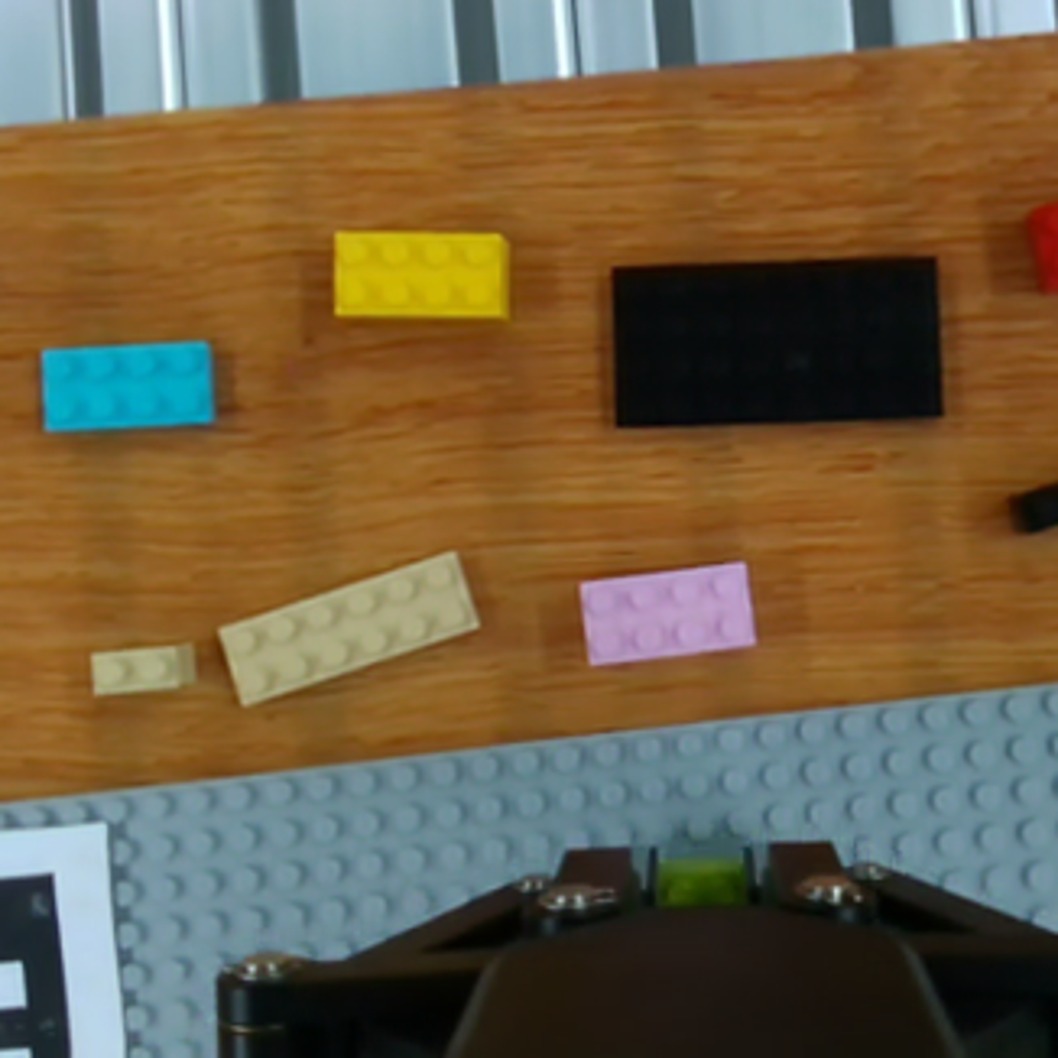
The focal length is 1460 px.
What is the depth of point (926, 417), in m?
0.29
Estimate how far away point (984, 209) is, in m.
0.29
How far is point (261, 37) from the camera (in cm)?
29.8
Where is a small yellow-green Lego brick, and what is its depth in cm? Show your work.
Position in the image: (413, 277)
Opposite edges: (335, 273), (507, 277)
Apparent size = √((507 − 335)² + (277 − 273)²) = 172 px
Physical size ≈ 3.3 cm
Distance from the camera = focal length × physical size / apparent size = 1460 × 3.3 / 172 = 28.0 cm
